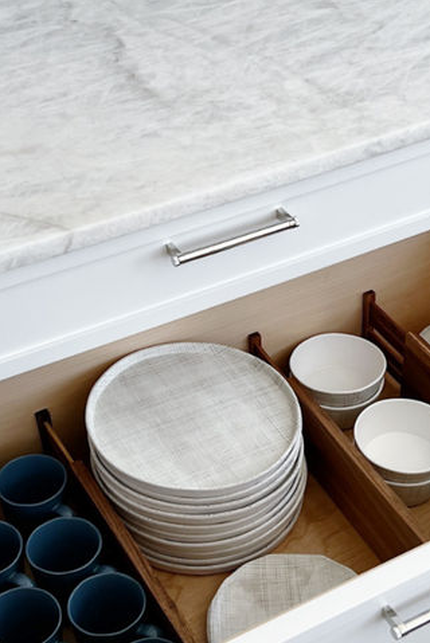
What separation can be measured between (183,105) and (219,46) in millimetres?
151

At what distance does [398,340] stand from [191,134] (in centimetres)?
42

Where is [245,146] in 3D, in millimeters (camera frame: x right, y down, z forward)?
(32, -183, 1165)

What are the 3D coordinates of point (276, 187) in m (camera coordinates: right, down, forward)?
(0.06, -0.14, 1.14)

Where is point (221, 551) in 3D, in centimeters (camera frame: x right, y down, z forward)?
(1, 26, 123)

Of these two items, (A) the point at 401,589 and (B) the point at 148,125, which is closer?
(A) the point at 401,589

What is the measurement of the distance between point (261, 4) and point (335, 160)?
0.38 m

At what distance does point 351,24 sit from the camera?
4.54ft

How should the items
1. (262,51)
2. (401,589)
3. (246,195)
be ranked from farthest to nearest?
(262,51) > (246,195) > (401,589)

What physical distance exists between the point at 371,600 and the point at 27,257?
0.44m

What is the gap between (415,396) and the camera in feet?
4.61

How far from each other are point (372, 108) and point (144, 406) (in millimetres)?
428

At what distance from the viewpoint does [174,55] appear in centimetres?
134

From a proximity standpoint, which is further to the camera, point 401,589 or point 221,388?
point 221,388

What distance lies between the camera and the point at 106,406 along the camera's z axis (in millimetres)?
1290

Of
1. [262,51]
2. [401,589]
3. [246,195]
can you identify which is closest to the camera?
[401,589]

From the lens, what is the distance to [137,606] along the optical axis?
1.23 m

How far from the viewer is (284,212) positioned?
46.4 inches

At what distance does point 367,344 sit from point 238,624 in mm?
427

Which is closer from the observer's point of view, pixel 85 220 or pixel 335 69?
pixel 85 220

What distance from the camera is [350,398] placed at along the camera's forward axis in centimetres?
138

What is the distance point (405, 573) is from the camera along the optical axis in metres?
0.91

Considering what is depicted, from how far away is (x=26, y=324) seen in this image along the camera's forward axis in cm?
111
